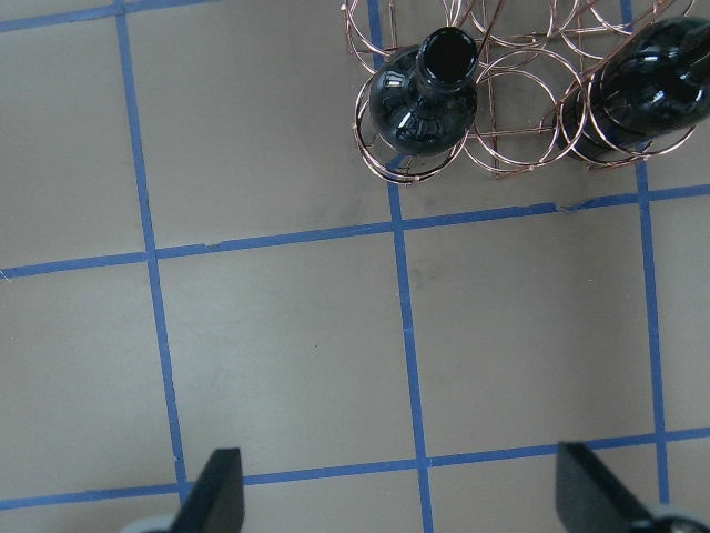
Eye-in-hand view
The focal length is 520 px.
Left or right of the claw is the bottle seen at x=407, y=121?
Right.
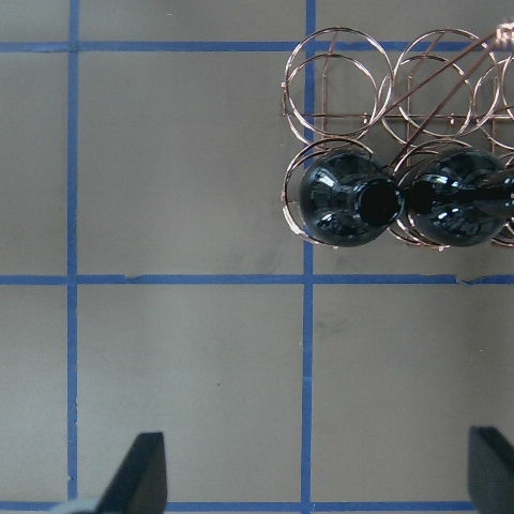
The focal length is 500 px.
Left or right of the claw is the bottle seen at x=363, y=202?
Right.
